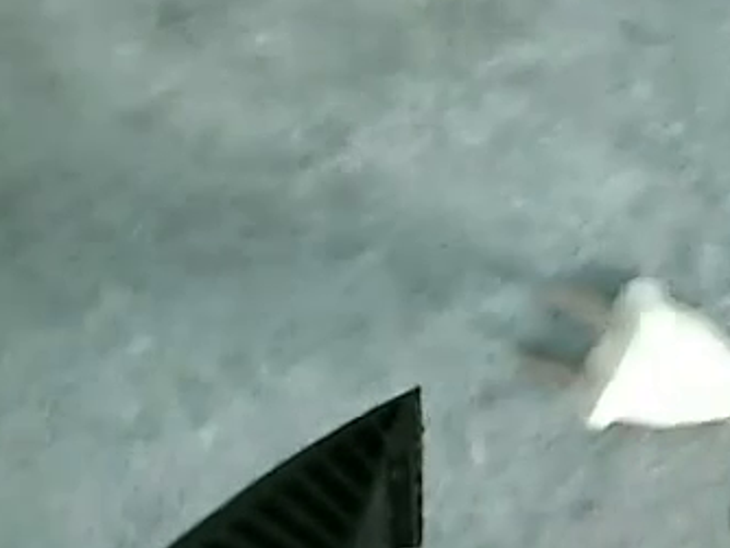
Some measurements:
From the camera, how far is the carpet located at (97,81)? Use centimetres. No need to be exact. approx. 16 cm
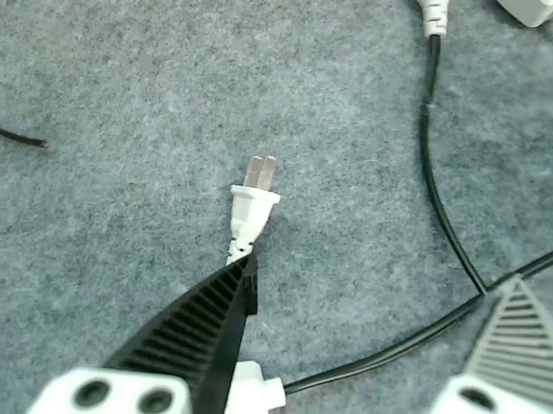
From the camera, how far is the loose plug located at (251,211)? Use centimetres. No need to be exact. approx. 17 cm
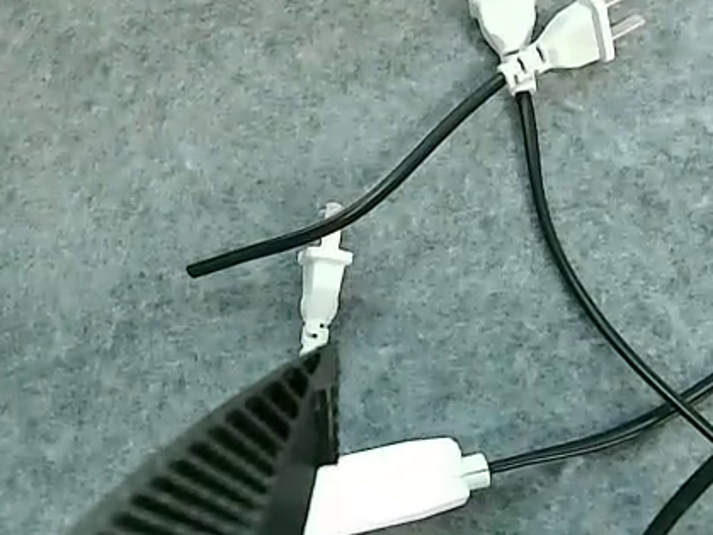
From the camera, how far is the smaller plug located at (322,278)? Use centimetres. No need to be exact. approx. 24 cm
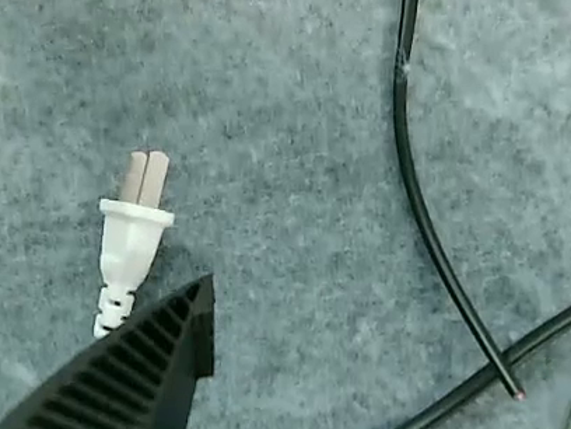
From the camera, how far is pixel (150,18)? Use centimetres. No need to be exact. approx. 20 cm
